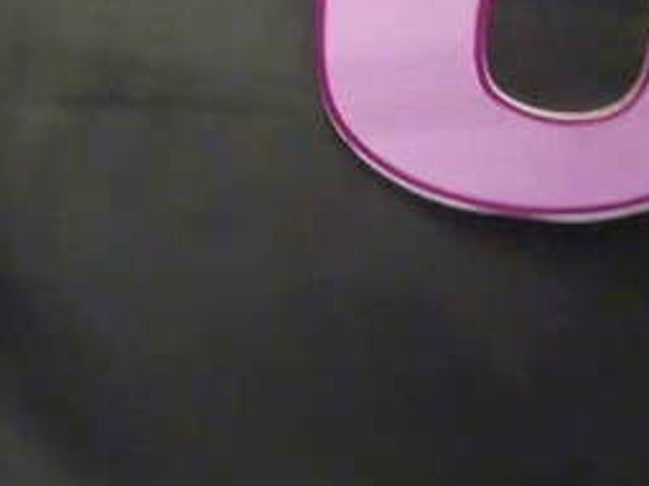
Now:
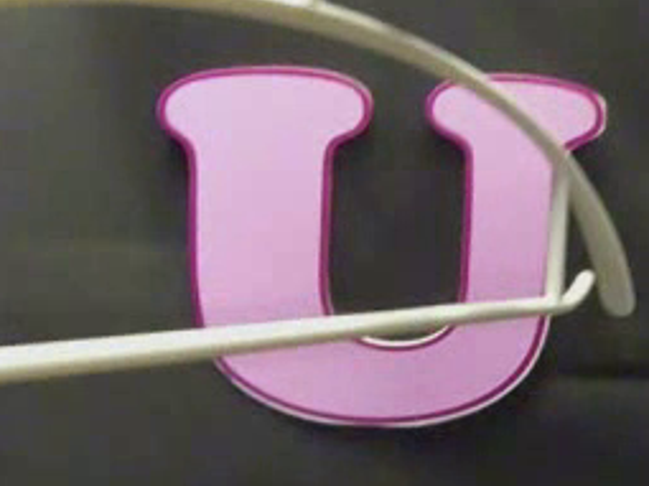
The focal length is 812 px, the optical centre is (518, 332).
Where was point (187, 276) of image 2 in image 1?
[312, 22]
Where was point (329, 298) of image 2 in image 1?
[485, 58]
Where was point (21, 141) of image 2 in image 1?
out of view
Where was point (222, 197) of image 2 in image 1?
out of view
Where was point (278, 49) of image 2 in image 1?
out of view
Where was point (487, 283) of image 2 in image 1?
out of view
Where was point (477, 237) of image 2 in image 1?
out of view
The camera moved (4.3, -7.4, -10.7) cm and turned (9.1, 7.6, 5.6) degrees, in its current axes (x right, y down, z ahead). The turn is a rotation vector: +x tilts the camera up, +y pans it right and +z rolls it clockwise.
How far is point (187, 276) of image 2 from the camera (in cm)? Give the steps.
In image 1: (312, 22)
Lens distortion: too large to triangulate
Depth ≈ 54.3 cm
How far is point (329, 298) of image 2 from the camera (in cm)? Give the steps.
In image 1: (485, 58)
Lens distortion: too large to triangulate
Depth ≈ 57.2 cm
